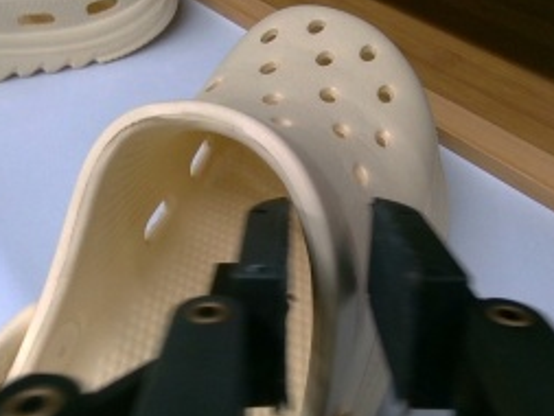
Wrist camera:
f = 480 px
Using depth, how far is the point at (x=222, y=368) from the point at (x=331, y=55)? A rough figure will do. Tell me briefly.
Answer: It's about 0.14 m.
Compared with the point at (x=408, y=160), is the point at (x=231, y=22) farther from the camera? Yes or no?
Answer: yes
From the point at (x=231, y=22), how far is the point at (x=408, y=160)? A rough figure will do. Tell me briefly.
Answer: 0.20 m or so.
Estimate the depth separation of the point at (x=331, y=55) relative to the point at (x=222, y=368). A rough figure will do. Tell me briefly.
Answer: 0.11 m.
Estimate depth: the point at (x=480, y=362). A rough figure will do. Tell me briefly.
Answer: Looks like 0.06 m.
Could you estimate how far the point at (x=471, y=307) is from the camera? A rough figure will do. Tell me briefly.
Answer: 0.07 m.
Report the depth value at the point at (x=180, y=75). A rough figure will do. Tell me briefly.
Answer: About 0.28 m from the camera.
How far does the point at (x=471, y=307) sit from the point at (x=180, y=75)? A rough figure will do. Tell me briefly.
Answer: Straight line: 0.24 m.
